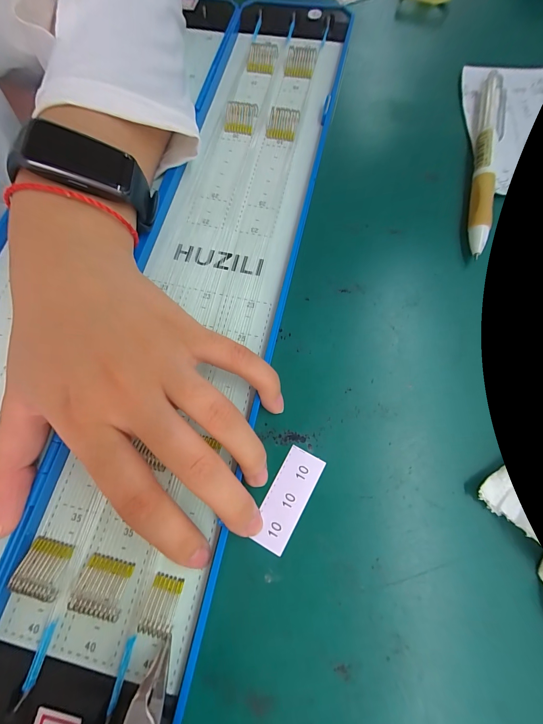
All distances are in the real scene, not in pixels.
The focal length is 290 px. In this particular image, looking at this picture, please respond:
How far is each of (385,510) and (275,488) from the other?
0.052 meters

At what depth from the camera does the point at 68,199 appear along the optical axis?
130 mm

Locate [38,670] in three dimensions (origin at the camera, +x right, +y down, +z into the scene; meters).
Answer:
(-0.093, 0.123, 0.117)

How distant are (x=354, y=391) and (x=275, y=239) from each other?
9.9 centimetres

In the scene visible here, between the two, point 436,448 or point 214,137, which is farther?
point 214,137

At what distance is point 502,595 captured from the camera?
124 millimetres

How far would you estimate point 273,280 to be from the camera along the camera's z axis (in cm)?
16.5

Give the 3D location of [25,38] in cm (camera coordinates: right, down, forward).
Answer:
(-13.2, -17.3, 15.7)

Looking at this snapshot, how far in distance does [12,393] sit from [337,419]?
5.82 inches

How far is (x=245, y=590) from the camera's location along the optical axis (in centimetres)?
13.0

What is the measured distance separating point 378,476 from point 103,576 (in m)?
0.129

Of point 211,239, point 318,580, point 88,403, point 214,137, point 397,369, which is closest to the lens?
point 88,403

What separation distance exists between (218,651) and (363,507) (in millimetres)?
86

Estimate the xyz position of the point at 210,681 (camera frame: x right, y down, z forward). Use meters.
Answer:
(-0.025, 0.131, 0.120)

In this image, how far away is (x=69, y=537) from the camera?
0.132 metres

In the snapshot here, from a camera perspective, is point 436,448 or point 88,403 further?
point 436,448

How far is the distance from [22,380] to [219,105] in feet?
0.701

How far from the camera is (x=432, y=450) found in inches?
5.63

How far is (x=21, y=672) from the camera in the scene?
4.59 inches

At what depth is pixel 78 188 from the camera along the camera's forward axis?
0.435 ft

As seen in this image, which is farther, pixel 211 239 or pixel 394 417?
pixel 211 239

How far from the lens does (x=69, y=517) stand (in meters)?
0.135

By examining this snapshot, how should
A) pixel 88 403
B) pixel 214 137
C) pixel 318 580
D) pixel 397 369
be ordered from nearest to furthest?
pixel 88 403, pixel 318 580, pixel 397 369, pixel 214 137
